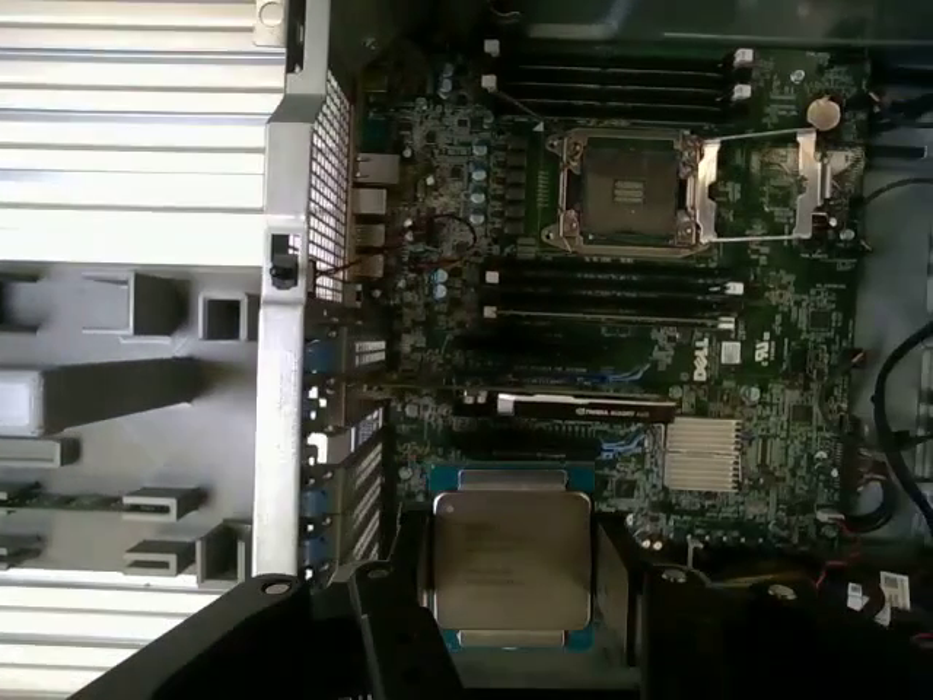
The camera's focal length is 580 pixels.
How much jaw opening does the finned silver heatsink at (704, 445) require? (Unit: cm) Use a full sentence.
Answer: The width of the finned silver heatsink at (704, 445) is 4.6 cm.
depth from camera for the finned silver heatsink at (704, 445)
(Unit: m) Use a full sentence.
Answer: The finned silver heatsink at (704, 445) appears at a camera distance of 0.350 m.
